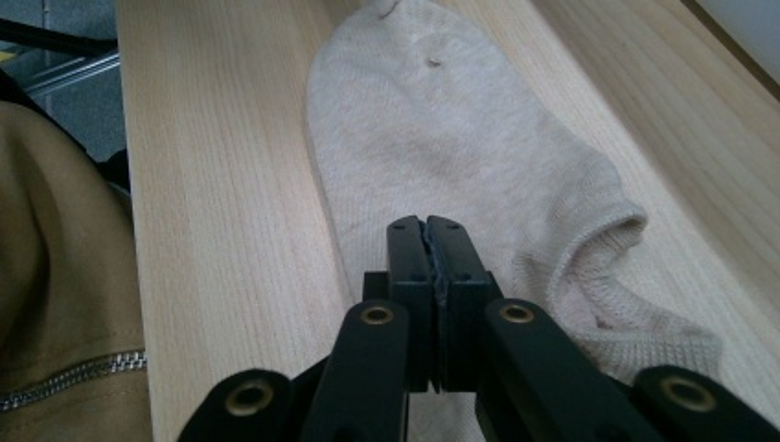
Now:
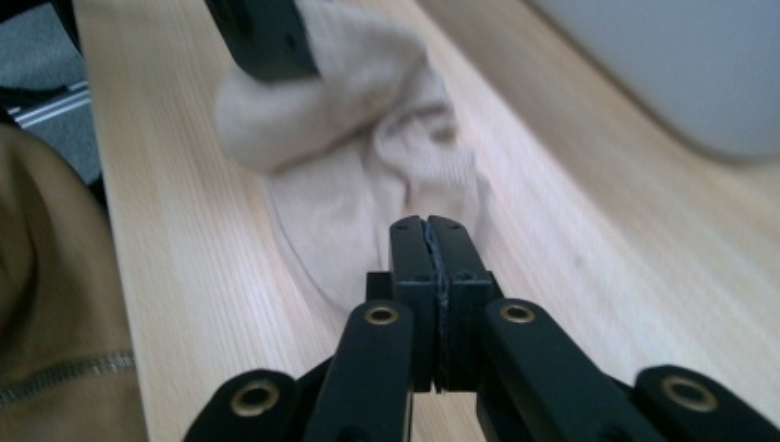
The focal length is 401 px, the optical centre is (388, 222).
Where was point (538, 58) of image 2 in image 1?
[690, 80]
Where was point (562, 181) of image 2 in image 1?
[716, 273]
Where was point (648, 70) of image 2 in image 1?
out of view
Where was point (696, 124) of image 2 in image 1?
out of view
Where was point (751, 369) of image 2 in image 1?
out of view
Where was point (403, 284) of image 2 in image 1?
on the gripper
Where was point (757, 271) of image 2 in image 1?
out of view
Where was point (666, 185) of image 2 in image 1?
out of view
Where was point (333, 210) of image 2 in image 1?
hidden
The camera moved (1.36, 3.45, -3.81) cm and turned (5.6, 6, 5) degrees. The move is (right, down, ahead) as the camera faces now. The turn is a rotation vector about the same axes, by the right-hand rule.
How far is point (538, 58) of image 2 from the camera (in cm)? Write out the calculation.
Match in image 1: (690, 80)
Lens distortion: small
With the camera's turn undone = (690, 80) rotated by (-5.6, -6, -5) degrees = (611, 109)
Disparity in x = 611 - 538 = 73 px
Pixels from centre = 611 - 388 = 223 px
Depth = (focal length * move right - pixels from centre * move ahead) / disparity = (401 * 1.36 - 223 * (-3.81)) / 73 = (545.36 - (-849.63)) / 73 = 1394.99 / 73 = 19.1 cm
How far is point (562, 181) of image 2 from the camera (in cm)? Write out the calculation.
Match in image 1: (716, 273)
Lens distortion: small
With the camera's turn undone = (716, 273) rotated by (-5.6, -6, -5) degrees = (659, 283)
Disparity in y = 283 - 181 = 102 px
Pixels from centre = 283 - 222 = 61 px
Depth = (focal length * move down - pixels from centre * move ahead) / disparity = (401 * 3.45 - 61 * (-3.81)) / 102 = (1383.45 - (-232.41)) / 102 = 1615.86 / 102 = 15.8 cm
